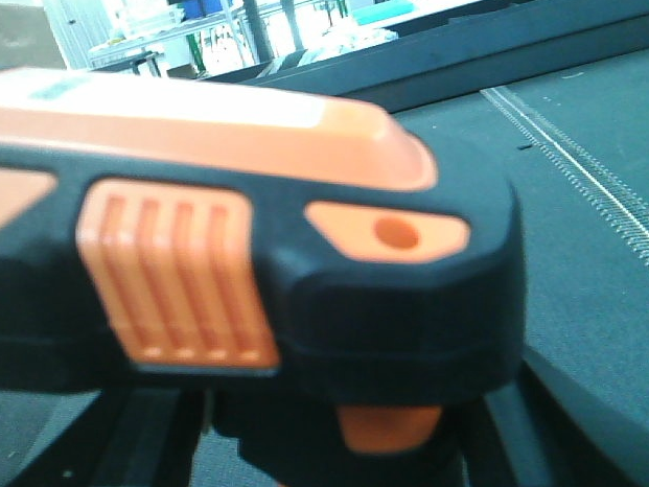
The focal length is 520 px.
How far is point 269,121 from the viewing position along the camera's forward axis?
0.238 ft

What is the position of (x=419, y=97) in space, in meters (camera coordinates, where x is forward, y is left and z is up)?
(0.661, -0.122, 0.188)

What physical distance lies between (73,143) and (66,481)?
0.159ft

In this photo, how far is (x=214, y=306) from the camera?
0.066 metres

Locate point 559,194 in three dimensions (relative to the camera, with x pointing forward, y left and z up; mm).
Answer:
(376, -171, 35)

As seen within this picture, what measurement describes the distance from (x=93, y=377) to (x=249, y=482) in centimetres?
18.6

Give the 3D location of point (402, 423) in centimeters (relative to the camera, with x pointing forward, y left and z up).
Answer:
(8.8, -1.3, -3.0)

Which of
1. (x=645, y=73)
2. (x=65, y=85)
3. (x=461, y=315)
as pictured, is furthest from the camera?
(x=645, y=73)

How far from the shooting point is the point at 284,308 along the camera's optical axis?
0.200 ft

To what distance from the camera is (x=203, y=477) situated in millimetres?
241

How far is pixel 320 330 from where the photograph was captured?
0.203 ft

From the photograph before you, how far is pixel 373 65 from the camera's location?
646mm

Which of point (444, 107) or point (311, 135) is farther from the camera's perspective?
point (444, 107)

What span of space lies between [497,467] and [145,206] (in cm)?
6.7

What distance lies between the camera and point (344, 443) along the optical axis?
0.298 ft

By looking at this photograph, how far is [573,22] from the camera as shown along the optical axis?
1.999 feet

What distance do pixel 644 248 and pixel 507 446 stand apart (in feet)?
0.877

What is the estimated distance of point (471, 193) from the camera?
71mm

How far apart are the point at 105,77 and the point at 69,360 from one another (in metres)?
0.049

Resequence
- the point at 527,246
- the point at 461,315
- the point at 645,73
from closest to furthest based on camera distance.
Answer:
the point at 461,315
the point at 527,246
the point at 645,73

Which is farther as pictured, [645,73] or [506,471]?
[645,73]
